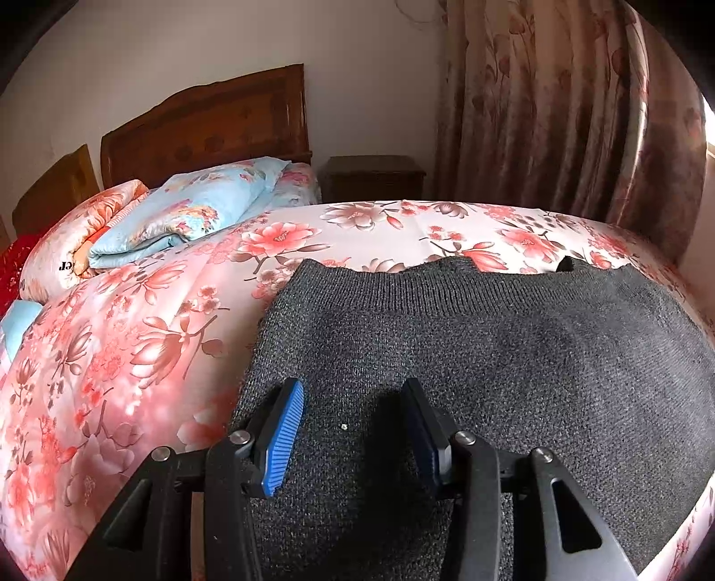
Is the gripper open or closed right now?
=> It is open.
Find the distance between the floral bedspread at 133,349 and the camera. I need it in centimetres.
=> approximately 16.2 cm
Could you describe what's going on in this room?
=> This is a bedroom with a dark grey knitted garment laid out on a bed covered in pink and red floral fabric. Behind it are wooden furniture, folded bedding and a patterned brown curtain. A black gripper reaches in from the bottom of the view.
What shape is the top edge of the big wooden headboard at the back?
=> Its top edge is gently curved, rising in a soft arch.
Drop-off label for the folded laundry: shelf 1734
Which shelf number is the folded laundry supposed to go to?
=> Shelf 1734
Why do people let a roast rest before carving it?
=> Resting helps the meat hold on to its juices when it is cut.
